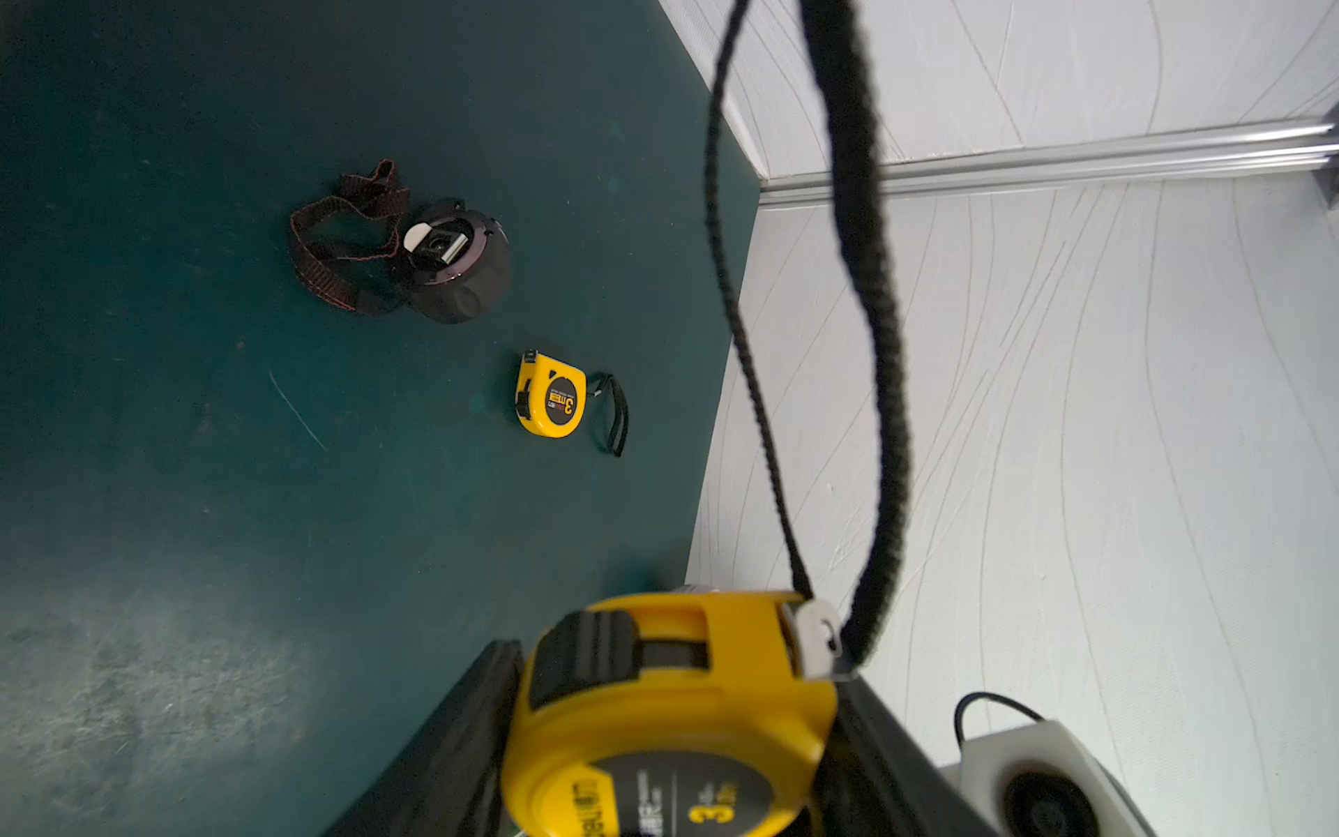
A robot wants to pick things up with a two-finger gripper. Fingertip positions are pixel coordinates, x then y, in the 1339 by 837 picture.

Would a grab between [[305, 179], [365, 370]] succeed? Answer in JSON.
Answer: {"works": false, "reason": "slips"}

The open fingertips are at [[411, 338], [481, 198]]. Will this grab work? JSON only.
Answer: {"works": true}

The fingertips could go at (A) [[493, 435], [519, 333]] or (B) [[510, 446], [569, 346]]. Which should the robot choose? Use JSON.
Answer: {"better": "B", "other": "slips"}

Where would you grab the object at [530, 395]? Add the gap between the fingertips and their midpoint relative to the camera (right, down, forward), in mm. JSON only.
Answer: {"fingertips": [[533, 448], [550, 346]], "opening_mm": 74, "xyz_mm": [-92, -7, 357]}

